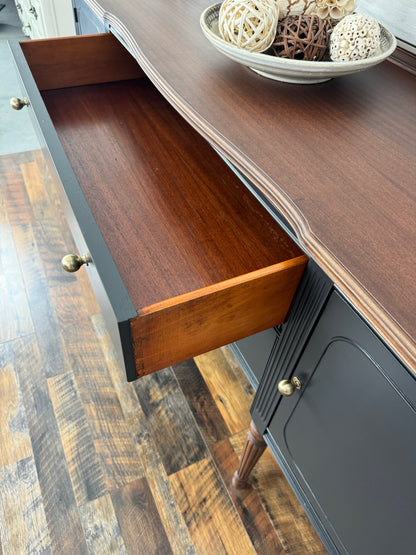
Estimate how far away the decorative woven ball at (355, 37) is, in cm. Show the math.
Edges: (329, 38), (380, 38)
Real size ≈ 4.7 cm
Size in pixels = 380 - 329 = 51 px
Focal length ≈ 430 px
Depth = focal length × real size / size in pixels = 430 × 4.7 / 51 = 39.6 cm
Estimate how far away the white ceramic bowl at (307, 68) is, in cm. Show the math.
Edges: (199, 25), (393, 53)
Real size ≈ 18.0 cm
Size in pixels = √((393 - 199)² + (53 - 25)²) = 196 px
Depth = focal length × real size / size in pixels = 430 × 18.0 / 196 = 39.5 cm
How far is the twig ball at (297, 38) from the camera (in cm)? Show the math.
Edges: (275, 37), (329, 37)
Real size ≈ 5.1 cm
Size in pixels = 329 - 275 = 54 px
Depth = focal length × real size / size in pixels = 430 × 5.1 / 54 = 40.6 cm
